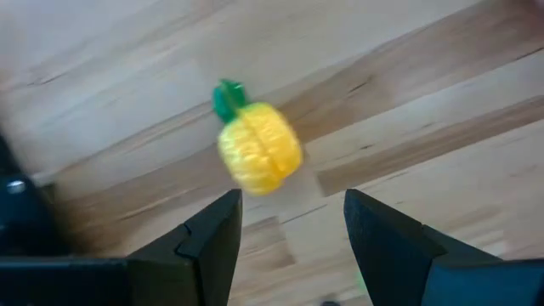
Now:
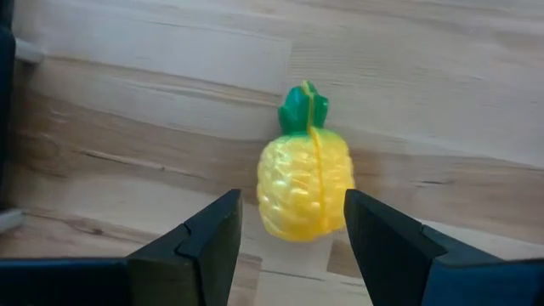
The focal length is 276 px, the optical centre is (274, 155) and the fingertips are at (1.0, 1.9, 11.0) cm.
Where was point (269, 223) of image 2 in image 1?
[250, 189]
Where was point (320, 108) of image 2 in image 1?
[237, 92]
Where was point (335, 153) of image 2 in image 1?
[260, 117]
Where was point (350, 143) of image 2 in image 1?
[281, 99]
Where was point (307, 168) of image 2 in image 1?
[246, 140]
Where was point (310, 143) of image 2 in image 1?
[241, 121]
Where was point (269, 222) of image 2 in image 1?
[247, 189]
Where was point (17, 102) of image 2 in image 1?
[59, 214]
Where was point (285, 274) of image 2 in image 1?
[297, 217]
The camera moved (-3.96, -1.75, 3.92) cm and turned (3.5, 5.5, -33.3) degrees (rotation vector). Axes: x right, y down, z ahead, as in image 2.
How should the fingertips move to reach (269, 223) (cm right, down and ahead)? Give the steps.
Same point in image 1: (250, 189)
Lens distortion: small
Corrected for the turn = (250, 189) rotated by (-3.5, -5.5, 33.3) degrees = (204, 179)
Disparity in x = 204 - 269 = -65 px
Pixels from centre = 204 - 274 = -70 px
Depth = (focal length * move right - pixels from centre * move ahead) / disparity = (276 * (-3.96) - (-70) * 3.92) / (-65) = (-1092.96 - (-274.4)) / (-65) = -818.56 / (-65) = 12.6 cm
Right of the camera = (x - centre x) * depth / focal length = (269 - 274) * 12.6 / 276 = -0.2 cm
Down from the camera = (y - centre y) * depth / focal length = (223 - 155) * 12.6 / 276 = 3.1 cm
Offset = (right, down, depth) - fingertips = (-0.2, 3.1, 12.6) - (1.0, 1.9, 11.0) = (-1.2, 1.2, 1.6) cm
Is that point where the fingertips would close? maybe
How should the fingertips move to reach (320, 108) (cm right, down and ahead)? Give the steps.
Same point in image 1: (237, 92)
Lens distortion: small
Corrected for the turn = (237, 92) rotated by (-3.5, -5.5, 33.3) degrees = (248, 91)
Disparity in x = 248 - 320 = -72 px
Pixels from centre = 248 - 274 = -26 px
Depth = (focal length * move right - pixels from centre * move ahead) / disparity = (276 * (-3.96) - (-26) * 3.92) / (-72) = (-1092.96 - (-101.92)) / (-72) = -991.04 / (-72) = 13.8 cm
Right of the camera = (x - centre x) * depth / focal length = (320 - 274) * 13.8 / 276 = 2.3 cm
Down from the camera = (y - centre y) * depth / focal length = (108 - 155) * 13.8 / 276 = -2.4 cm
Offset = (right, down, depth) - fingertips = (2.3, -2.4, 13.8) - (1.0, 1.9, 11.0) = (1.3, -4.3, 2.8) cm
Is that point where the fingertips would close? no
